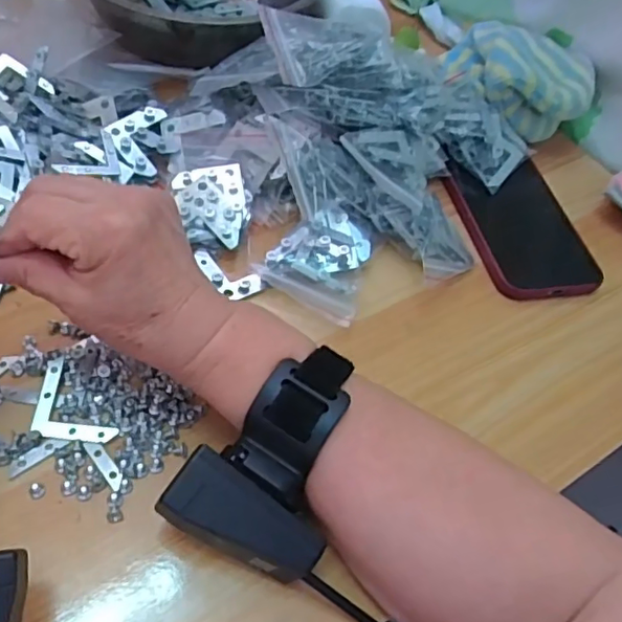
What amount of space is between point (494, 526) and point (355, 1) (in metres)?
0.456

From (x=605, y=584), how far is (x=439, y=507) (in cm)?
6.9

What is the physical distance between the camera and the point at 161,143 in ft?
1.360

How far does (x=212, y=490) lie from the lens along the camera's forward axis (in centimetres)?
25.4

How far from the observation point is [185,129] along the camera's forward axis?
0.424 metres

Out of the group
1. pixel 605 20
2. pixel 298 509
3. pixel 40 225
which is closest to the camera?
pixel 40 225

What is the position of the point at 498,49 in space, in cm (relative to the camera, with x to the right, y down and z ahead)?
(14.9, -20.8, 48.8)

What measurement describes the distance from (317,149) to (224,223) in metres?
0.080

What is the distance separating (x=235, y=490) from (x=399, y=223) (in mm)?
221

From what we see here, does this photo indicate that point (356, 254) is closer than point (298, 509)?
No

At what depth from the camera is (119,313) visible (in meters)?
0.254

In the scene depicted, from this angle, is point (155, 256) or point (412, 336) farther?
point (412, 336)

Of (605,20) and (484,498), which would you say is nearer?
(484,498)

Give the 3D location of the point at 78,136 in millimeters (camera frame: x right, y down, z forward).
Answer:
(-162, -121, 409)

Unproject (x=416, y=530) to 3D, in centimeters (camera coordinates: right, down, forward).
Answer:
(4.3, 9.0, 25.0)

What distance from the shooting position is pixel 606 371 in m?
0.380

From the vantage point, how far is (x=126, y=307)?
0.252 meters

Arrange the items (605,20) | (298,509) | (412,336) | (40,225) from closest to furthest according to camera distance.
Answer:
1. (40,225)
2. (298,509)
3. (412,336)
4. (605,20)

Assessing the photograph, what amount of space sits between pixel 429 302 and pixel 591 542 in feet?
0.565

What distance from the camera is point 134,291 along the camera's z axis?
0.250m

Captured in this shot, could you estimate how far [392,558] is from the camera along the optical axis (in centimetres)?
25.2

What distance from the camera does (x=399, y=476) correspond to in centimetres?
25.5

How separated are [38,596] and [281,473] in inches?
4.60
